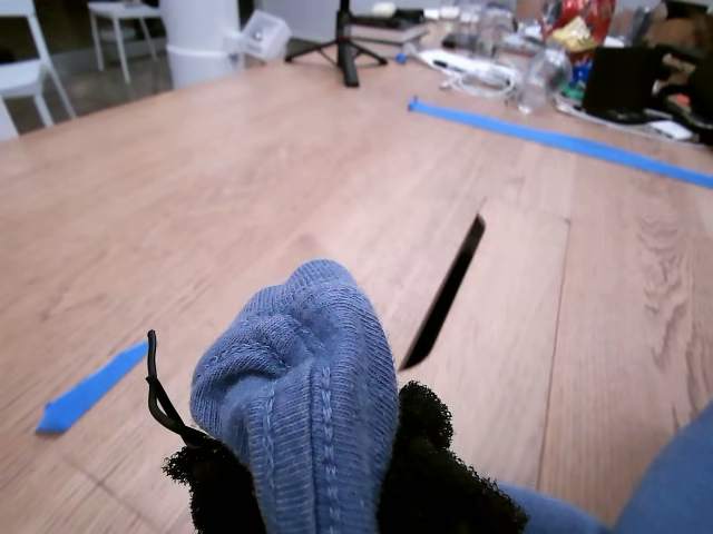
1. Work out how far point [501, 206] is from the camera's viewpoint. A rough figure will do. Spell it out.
forty-two centimetres
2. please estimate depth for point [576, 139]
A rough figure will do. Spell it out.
fifty-nine centimetres
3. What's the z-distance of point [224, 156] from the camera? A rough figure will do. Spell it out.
forty-seven centimetres
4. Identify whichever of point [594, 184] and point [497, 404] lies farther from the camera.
point [594, 184]
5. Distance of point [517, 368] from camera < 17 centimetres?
no
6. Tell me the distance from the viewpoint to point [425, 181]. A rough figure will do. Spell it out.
forty-five centimetres
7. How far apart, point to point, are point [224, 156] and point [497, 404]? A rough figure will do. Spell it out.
forty centimetres
